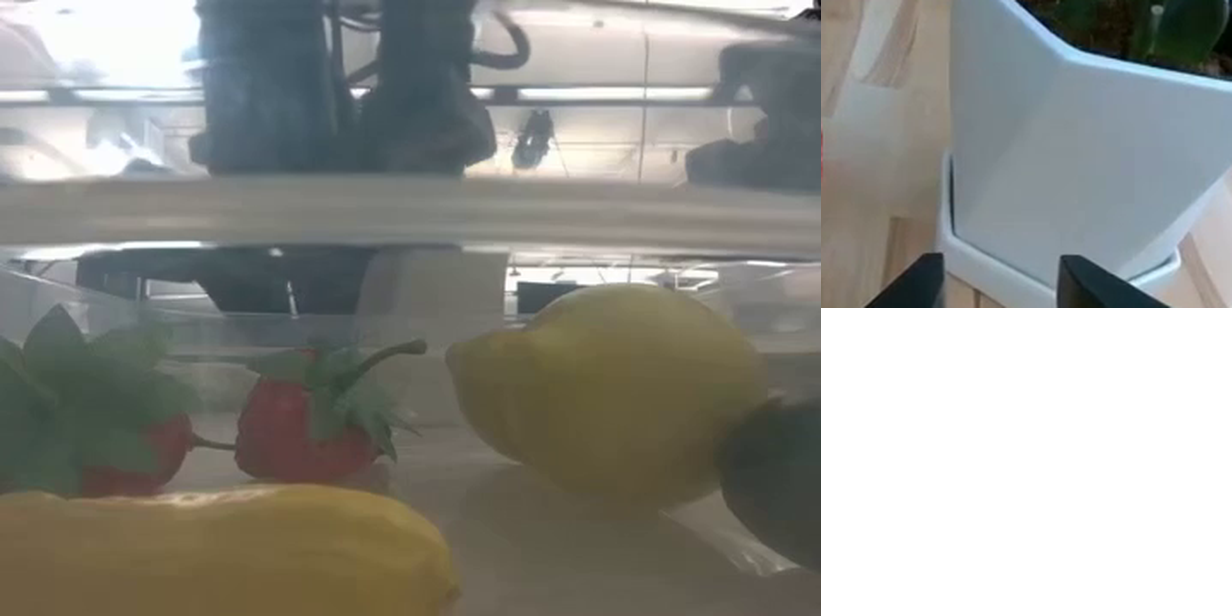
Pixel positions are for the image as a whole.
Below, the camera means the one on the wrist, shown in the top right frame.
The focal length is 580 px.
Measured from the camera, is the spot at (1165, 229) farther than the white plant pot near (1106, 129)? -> yes
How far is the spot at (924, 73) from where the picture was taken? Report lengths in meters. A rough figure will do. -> Somewhere near 0.42 meters.
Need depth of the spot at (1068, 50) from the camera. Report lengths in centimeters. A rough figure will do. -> I'd estimate 18 centimeters.
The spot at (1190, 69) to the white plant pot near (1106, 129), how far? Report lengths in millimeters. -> That's roughly 51 millimeters.
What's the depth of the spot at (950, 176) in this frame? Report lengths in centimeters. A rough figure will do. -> 30 centimeters from the camera.
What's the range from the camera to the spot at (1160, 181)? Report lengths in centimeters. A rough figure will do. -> Close to 21 centimeters.
